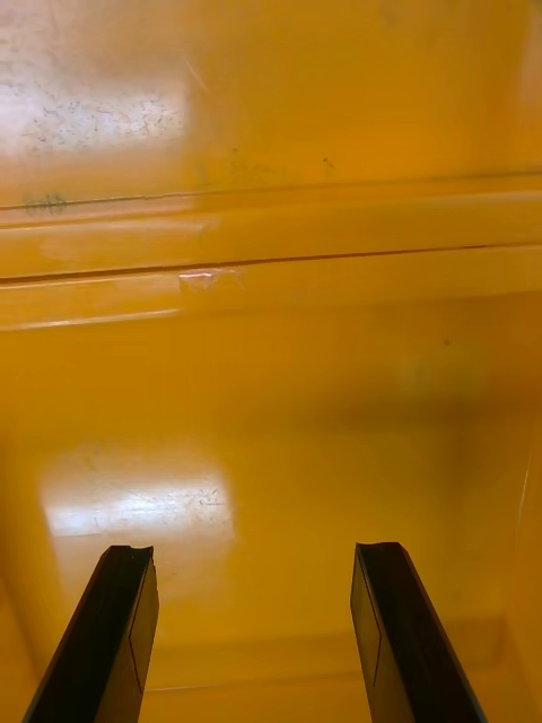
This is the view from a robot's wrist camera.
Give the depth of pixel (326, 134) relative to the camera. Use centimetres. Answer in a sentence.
From the viewpoint of this photo, pixel (326, 134) is 18.0 cm away.

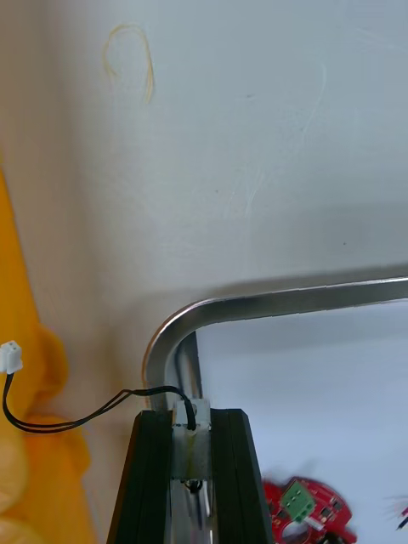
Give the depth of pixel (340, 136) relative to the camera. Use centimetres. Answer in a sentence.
From the viewpoint of this photo, pixel (340, 136) is 16.0 cm away.

